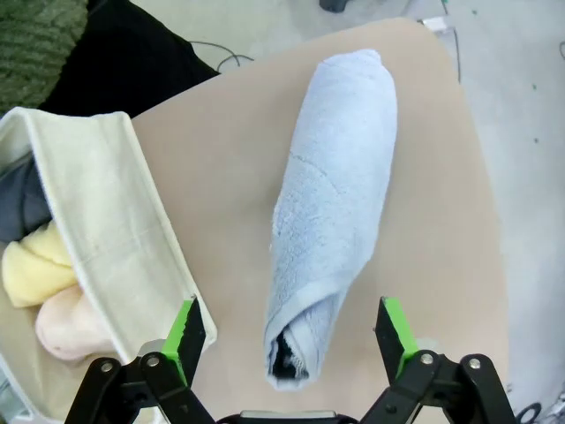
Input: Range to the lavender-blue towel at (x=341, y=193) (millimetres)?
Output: About 170 mm.
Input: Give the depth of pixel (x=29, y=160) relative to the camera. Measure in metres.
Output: About 0.244 m.
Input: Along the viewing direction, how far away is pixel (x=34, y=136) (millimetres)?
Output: About 172 mm.
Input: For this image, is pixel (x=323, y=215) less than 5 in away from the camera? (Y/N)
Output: N.
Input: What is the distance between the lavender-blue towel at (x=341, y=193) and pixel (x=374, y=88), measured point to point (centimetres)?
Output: About 10.9 cm.
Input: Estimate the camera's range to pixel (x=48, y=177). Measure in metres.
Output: About 0.179 m.
